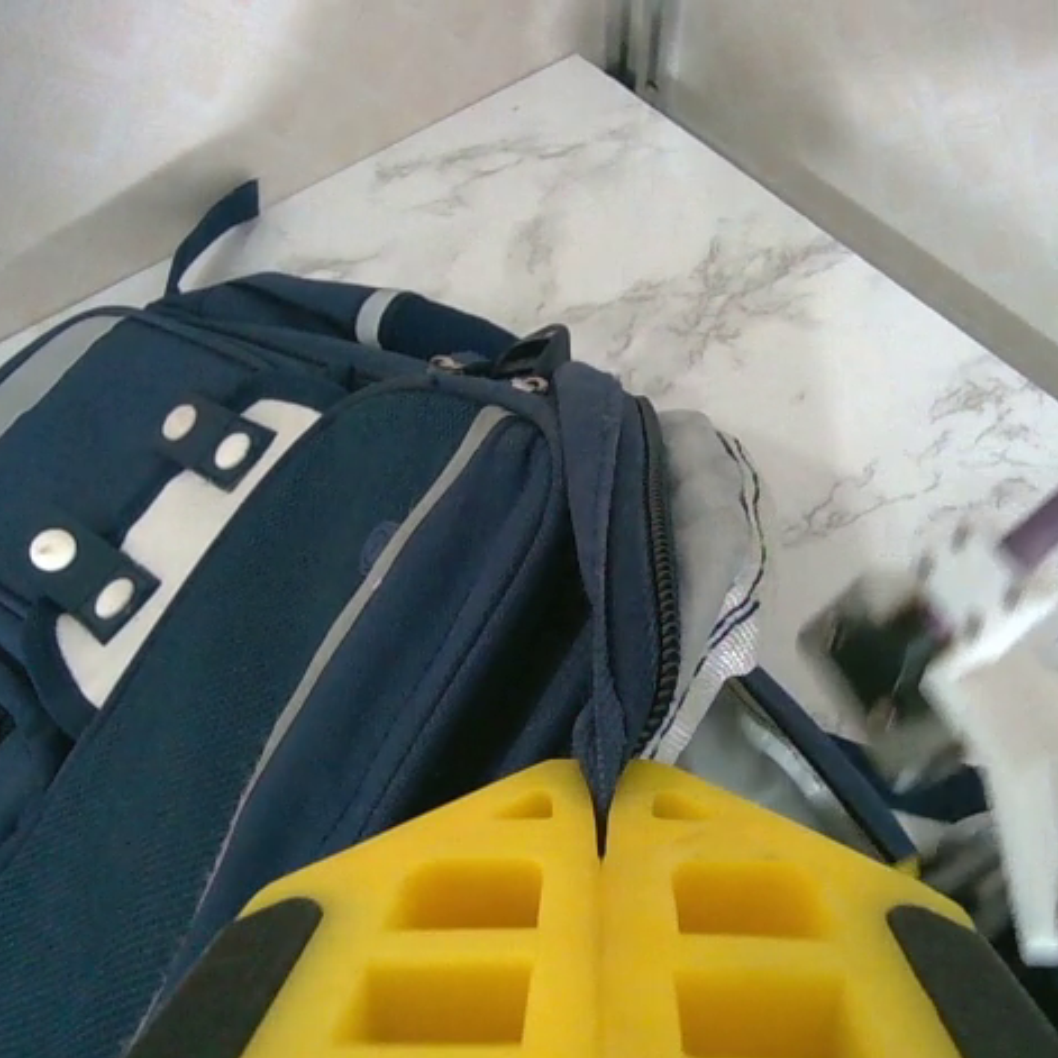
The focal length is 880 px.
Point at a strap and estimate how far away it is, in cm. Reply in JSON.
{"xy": [234, 207], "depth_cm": 48.0}
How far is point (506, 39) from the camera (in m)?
0.53
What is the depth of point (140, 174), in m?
0.43
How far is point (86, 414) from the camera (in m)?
0.34
